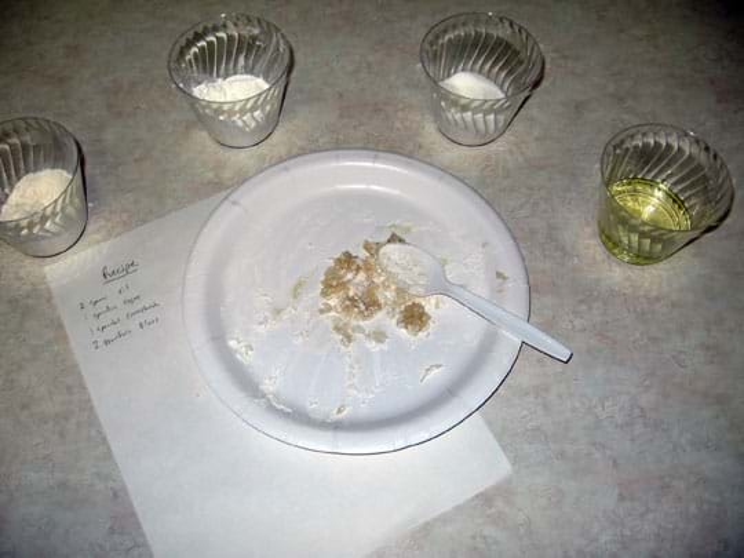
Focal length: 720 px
real distance the cup of cornstarch seen at 233,76 to the white paper plate seen at 299,341: 20.5 cm
measured distance the plastic spoon seen at 437,283 to the cup of yellow oil seen at 659,192: 15.9 cm
the white paper plate seen at 299,341 camera distance: 43.0 cm
the plastic spoon seen at 437,283 camera depth: 43.8 cm
